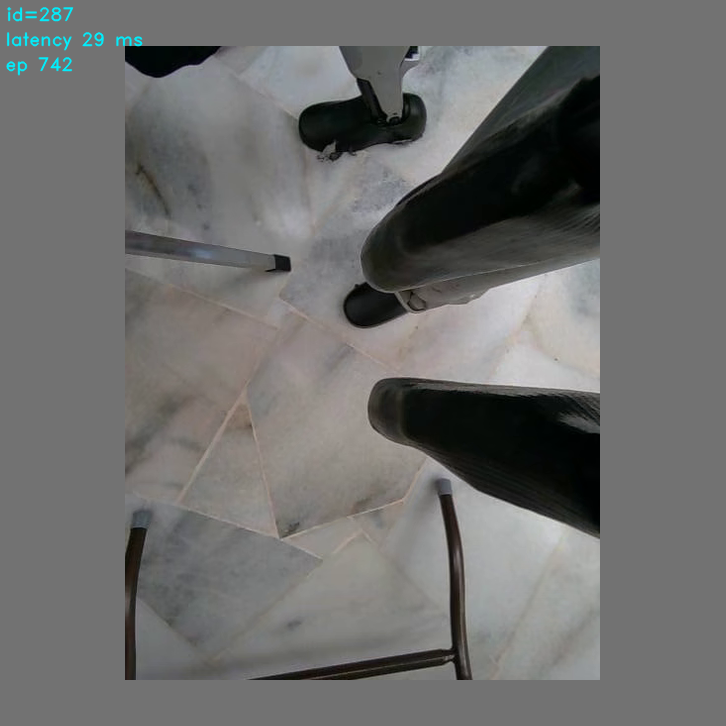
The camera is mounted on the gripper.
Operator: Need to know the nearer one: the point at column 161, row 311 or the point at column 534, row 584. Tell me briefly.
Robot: the point at column 161, row 311
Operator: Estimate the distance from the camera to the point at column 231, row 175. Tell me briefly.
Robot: It's 59.8 centimeters away.
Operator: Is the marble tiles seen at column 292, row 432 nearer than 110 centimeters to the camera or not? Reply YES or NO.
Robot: YES
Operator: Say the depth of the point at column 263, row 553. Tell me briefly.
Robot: I'd estimate 63.2 centimeters.
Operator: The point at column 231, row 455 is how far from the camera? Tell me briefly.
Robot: I'd say 61.8 centimeters.
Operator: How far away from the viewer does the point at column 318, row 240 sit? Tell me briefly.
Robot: About 61.6 centimeters from the camera.
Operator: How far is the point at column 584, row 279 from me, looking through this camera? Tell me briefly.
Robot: Roughly 67.0 centimeters from the viewpoint.
